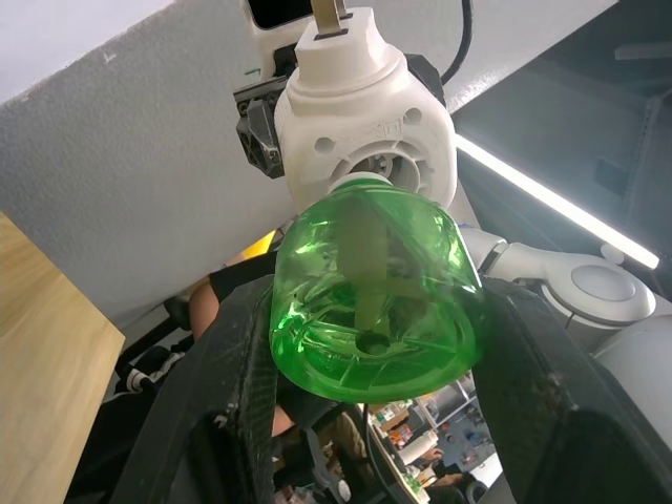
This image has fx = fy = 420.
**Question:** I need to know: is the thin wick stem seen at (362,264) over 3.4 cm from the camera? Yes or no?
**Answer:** Yes.

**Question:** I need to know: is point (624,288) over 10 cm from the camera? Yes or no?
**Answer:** Yes.

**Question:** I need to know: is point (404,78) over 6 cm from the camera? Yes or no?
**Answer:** Yes.

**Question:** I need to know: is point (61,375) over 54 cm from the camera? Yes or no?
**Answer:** No.

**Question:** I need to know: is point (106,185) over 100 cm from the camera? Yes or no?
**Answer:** No.

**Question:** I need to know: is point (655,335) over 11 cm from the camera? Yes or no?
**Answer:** Yes.

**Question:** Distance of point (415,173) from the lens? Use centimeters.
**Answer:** ~13 cm.

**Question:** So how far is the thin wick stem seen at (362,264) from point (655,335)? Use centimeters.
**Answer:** ~26 cm.

